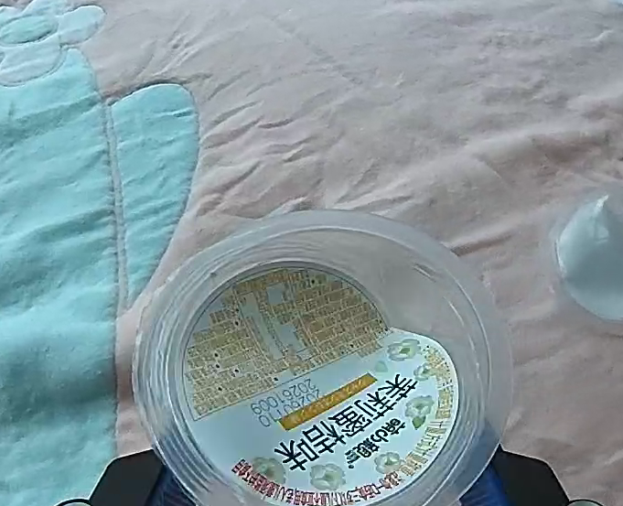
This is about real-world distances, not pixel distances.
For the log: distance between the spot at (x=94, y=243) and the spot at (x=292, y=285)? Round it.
14 centimeters

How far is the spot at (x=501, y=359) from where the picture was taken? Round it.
11 centimeters

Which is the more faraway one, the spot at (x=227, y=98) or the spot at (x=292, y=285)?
the spot at (x=227, y=98)

